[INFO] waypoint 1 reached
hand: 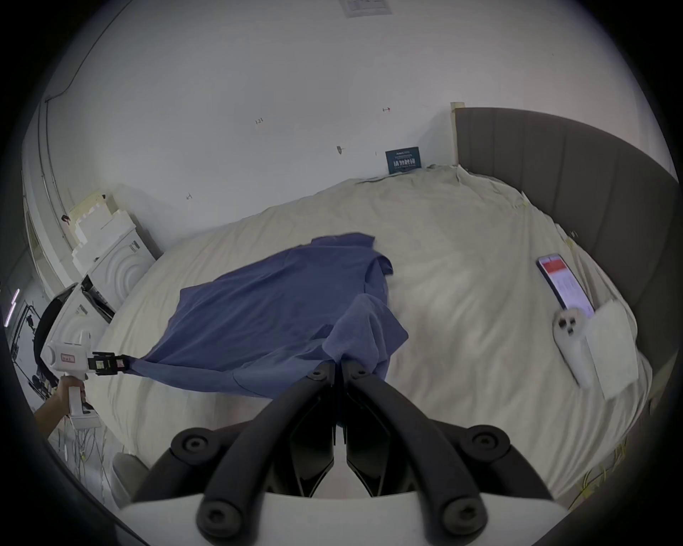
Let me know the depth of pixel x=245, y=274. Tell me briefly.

16.9 inches, roughly.

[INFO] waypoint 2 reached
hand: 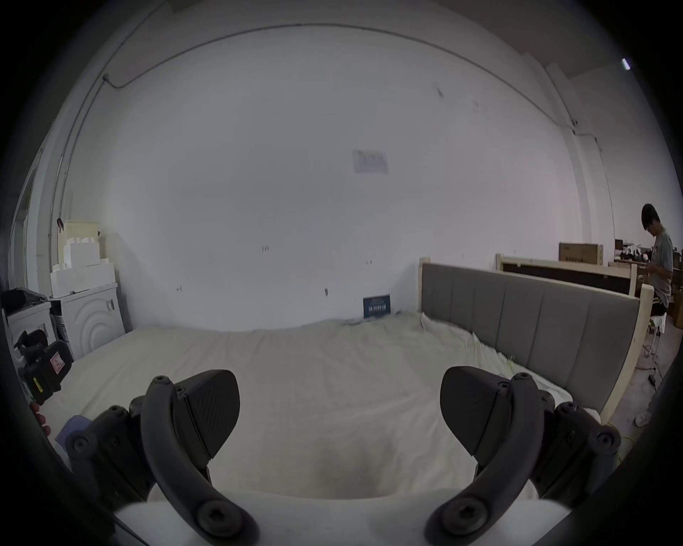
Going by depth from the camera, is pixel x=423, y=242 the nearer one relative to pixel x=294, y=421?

no

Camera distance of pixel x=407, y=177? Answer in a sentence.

That's 46.8 inches.

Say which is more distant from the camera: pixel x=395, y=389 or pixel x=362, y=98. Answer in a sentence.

Pixel x=362, y=98 is further.

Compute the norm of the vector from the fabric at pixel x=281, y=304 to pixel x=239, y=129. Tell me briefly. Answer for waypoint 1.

Straight line: 38.7 inches.

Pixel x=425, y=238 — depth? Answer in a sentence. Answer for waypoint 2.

The depth is 49.3 inches.

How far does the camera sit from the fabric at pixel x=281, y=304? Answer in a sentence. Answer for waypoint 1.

I'd say 14.1 inches.

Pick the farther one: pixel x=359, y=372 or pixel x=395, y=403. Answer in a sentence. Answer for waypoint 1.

Pixel x=359, y=372 is deeper.

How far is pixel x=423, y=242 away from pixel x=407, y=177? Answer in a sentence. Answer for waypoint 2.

That's roughly 17.5 inches.

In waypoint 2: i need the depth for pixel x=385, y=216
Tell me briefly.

Around 47.1 inches.

